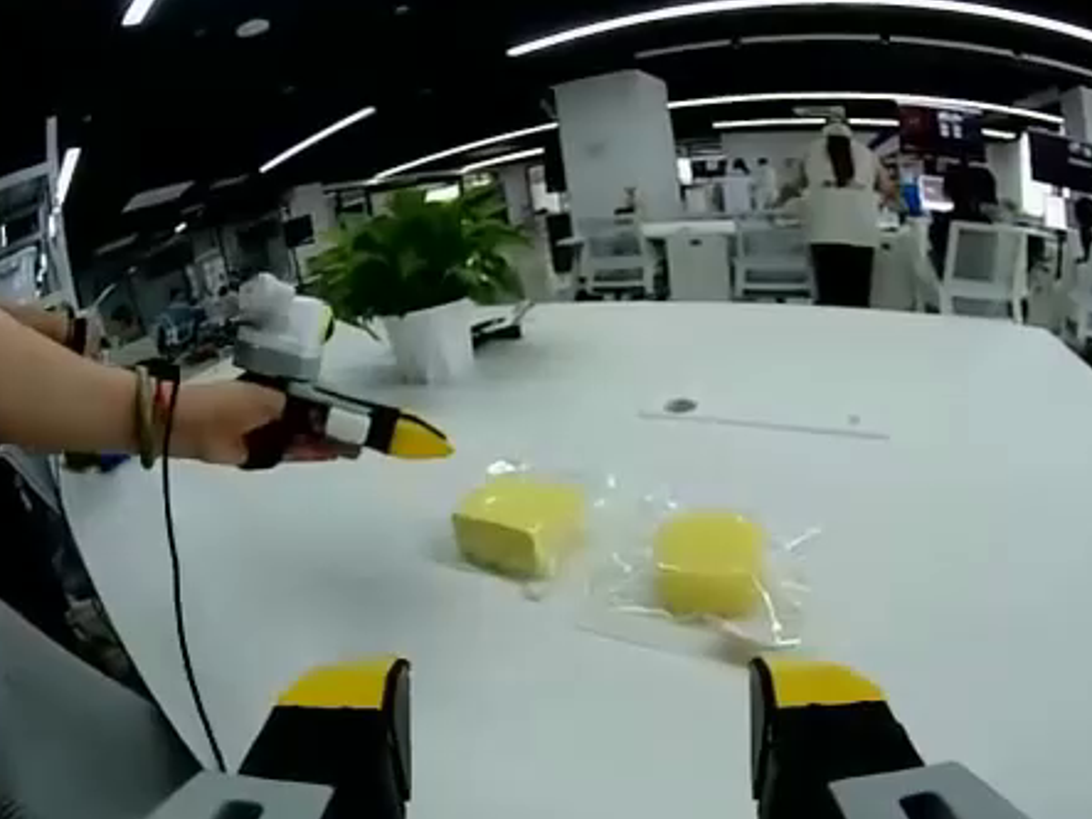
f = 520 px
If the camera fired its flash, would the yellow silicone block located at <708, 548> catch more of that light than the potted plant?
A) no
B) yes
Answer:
B) yes
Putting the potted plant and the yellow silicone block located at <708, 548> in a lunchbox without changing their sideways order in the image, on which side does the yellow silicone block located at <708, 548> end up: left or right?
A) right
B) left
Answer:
A) right
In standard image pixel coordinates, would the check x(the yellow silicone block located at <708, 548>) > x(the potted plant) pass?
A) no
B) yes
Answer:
B) yes
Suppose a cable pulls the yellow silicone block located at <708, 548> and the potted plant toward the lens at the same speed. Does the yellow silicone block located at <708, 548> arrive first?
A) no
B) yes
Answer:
B) yes
